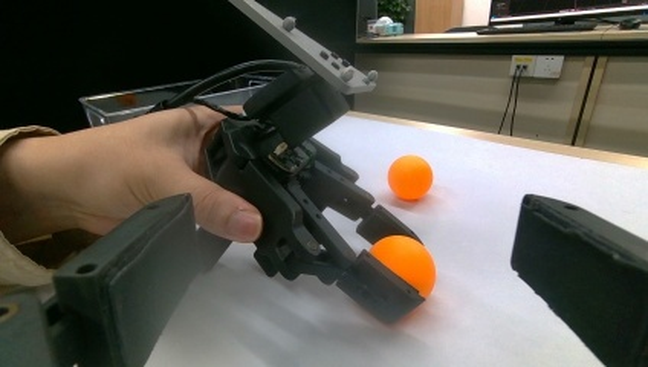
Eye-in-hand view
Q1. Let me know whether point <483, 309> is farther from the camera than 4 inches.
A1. yes

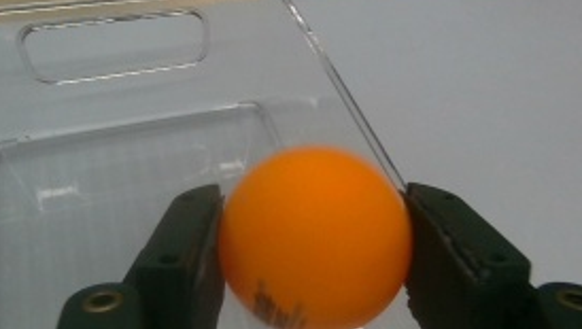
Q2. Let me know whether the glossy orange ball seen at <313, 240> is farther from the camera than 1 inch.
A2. yes

